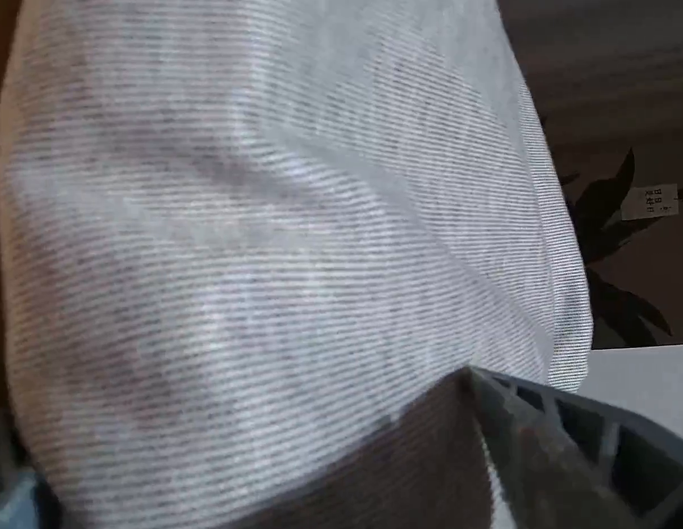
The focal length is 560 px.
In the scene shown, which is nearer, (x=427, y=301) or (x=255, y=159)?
(x=255, y=159)

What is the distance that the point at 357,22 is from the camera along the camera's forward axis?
0.359 feet

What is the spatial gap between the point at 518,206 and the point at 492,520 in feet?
0.28

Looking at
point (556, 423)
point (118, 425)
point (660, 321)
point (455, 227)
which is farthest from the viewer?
point (660, 321)

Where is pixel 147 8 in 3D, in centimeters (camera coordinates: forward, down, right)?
(8.1, -4.0, -3.0)

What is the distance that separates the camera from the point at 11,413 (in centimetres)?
8.5

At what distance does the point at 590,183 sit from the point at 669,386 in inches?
20.43

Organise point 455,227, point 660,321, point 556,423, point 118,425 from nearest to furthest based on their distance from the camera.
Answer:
point 118,425 < point 556,423 < point 455,227 < point 660,321

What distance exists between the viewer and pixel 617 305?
1262 millimetres

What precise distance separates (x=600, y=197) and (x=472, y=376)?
1.25 m

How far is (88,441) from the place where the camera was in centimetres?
7.5

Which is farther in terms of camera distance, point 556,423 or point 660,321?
point 660,321

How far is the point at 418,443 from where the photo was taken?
0.11 metres

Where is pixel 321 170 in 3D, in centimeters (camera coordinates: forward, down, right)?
(9.4, -1.6, -0.3)

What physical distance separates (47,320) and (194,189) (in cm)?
2.9

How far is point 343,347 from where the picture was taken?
0.09 meters

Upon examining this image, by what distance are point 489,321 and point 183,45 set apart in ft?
0.30

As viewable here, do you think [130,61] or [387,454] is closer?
[130,61]

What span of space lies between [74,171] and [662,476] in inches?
3.82

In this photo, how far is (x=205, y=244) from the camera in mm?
80

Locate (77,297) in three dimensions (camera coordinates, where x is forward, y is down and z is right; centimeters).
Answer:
(7.5, 0.5, -3.7)

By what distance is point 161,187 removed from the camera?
8.0 cm

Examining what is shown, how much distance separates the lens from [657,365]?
89.6 centimetres
